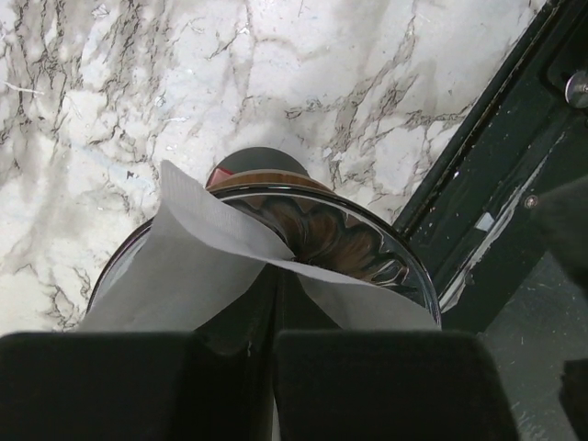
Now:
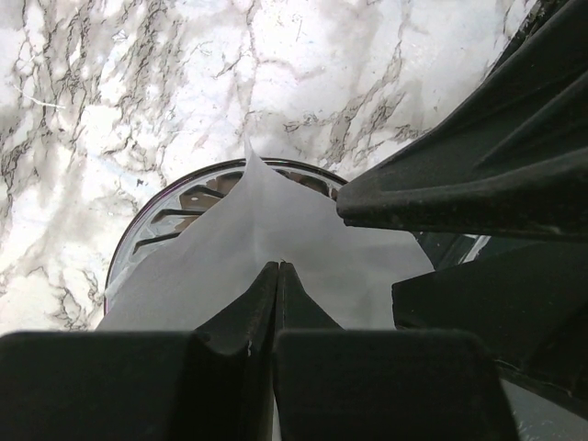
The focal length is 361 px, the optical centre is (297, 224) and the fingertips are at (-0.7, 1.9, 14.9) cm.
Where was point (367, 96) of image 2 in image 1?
[375, 79]
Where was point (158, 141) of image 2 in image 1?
[148, 130]
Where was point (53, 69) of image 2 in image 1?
[28, 49]
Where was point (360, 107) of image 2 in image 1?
[368, 90]
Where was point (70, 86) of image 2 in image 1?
[48, 69]
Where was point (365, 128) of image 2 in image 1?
[373, 114]
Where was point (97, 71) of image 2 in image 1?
[77, 51]
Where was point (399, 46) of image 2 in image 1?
[412, 22]
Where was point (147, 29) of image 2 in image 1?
[131, 3]
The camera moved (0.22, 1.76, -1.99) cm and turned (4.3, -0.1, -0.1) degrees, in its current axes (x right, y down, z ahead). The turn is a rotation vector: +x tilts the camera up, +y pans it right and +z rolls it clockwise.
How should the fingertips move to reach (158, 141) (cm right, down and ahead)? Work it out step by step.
Match in image 1: (148, 130)
Lens distortion: small
Corrected for the turn = (148, 130) rotated by (-4.3, 0.1, 0.1) degrees = (151, 158)
Parallax in y = 158 - 141 = 17 px
Pixels from centre = 158 - 224 = -66 px
Depth = (focal length * move down - pixels from centre * move ahead) / parallax = (361 * 1.76 - (-66) * (-1.99)) / 17 = (635.36 - 131.34) / 17 = 504.02 / 17 = 29.6 cm
Right of the camera = (x - centre x) * depth / focal length = (158 - 297) * 29.6 / 361 = -11.4 cm
Down from the camera = (y - centre y) * depth / focal length = (141 - 224) * 29.6 / 361 = -6.8 cm
Offset = (right, down, depth) - fingertips = (-11.4, -6.8, 29.6) - (-0.7, 1.9, 14.9) = (-10.7, -8.7, 14.7) cm
Is that point where the fingertips would close? no
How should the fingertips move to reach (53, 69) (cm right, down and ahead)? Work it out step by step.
Match in image 1: (28, 49)
Lens distortion: small
Corrected for the turn = (28, 49) rotated by (-4.3, 0.1, 0.1) degrees = (38, 81)
Parallax in x = 38 - 53 = -15 px
Pixels from centre = 38 - 297 = -259 px
Depth = (focal length * move right - pixels from centre * move ahead) / parallax = (361 * 0.22 - (-259) * (-1.99)) / (-15) = (79.42 - 515.41) / (-15) = -435.99 / (-15) = 29.1 cm
Right of the camera: about -19.9 cm
Down from the camera: about -12.7 cm
Offset = (right, down, depth) - fingertips = (-19.9, -12.7, 29.1) - (-0.7, 1.9, 14.9) = (-19.2, -14.6, 14.2) cm
Is that point where the fingertips would close? no
